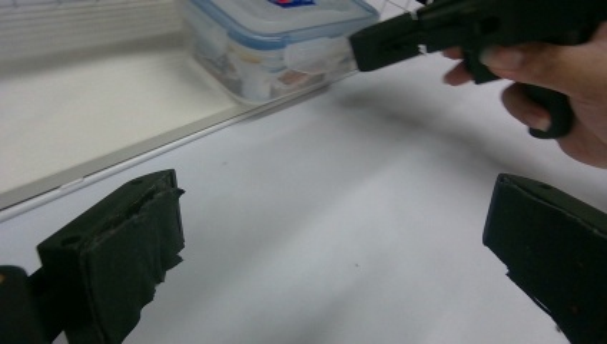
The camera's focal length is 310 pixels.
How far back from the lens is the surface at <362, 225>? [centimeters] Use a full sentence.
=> The range from the camera to the surface at <362, 225> is 17.8 cm.
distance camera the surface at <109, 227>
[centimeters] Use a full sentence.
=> Seen from the camera, the surface at <109, 227> lies at a depth of 6.2 cm.
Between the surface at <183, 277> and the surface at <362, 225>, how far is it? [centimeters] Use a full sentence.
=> The 3D distance between the surface at <362, 225> and the surface at <183, 277> comes to 9.7 cm.
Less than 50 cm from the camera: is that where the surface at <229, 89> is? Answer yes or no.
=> Yes
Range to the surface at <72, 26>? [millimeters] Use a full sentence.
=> Along the camera's viewing axis, the surface at <72, 26> is 213 mm out.
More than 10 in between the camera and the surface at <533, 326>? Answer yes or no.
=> No
